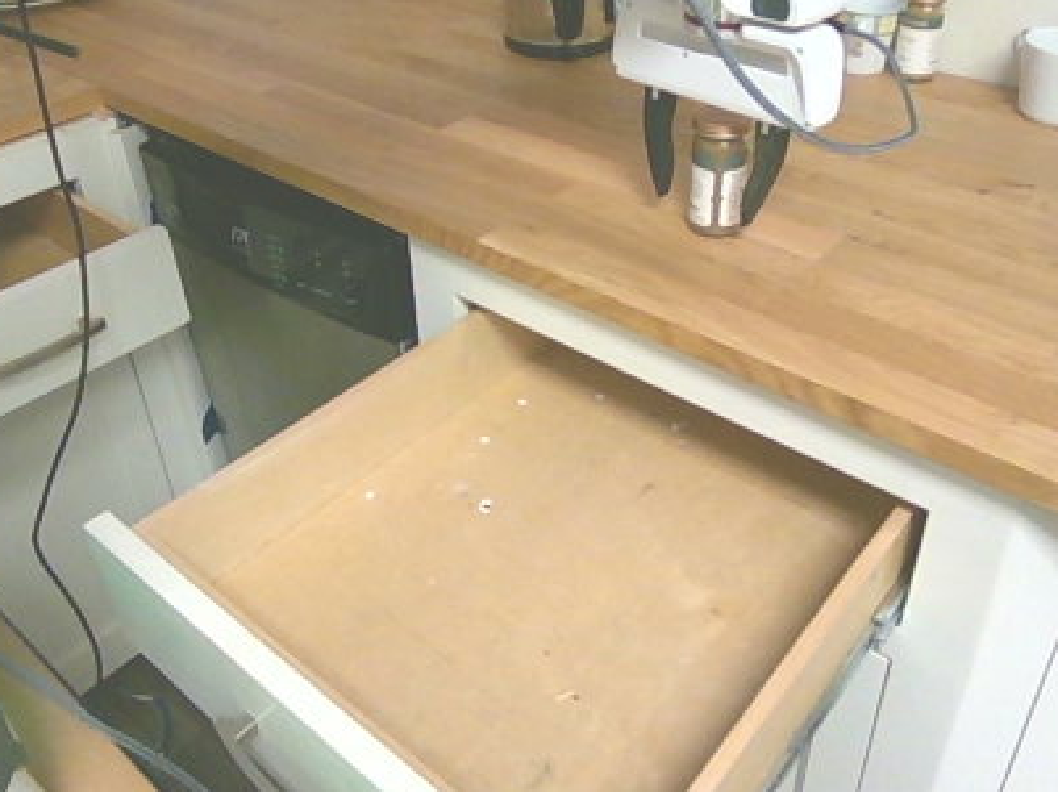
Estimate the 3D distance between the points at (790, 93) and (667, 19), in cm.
12.2
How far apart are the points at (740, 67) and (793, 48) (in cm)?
5.2
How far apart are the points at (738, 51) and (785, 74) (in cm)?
4.5
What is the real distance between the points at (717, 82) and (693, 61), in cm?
2.7
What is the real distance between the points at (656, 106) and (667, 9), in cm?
8.5
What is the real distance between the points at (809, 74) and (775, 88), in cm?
3.5
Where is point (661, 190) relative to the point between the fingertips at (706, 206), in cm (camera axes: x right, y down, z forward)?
-3.6, -1.5, 1.5
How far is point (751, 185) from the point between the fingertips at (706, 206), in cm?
6.1
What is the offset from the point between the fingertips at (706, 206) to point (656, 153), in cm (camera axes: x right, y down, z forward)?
-4.2, -4.5, 0.5
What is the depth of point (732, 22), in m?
0.764
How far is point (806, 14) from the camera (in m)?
0.714
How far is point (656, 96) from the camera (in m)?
0.855
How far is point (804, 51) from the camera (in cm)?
72.8
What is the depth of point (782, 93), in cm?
76.1
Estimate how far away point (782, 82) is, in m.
0.758
